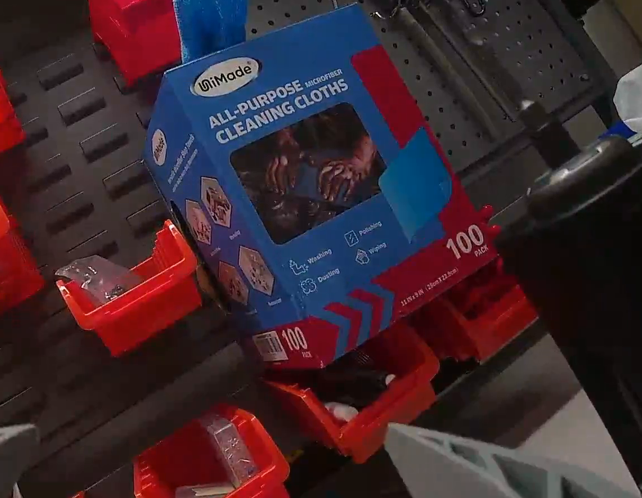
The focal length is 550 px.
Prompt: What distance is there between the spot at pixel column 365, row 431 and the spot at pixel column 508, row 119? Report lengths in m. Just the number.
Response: 0.491

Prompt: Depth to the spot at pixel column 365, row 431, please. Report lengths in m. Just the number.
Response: 0.405

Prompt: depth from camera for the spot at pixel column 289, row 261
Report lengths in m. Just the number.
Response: 0.385

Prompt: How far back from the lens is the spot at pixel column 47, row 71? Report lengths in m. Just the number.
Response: 0.574

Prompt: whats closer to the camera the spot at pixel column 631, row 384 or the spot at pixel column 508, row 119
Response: spot at pixel column 631, row 384

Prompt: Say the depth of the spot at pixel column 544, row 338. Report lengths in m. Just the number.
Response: 0.690

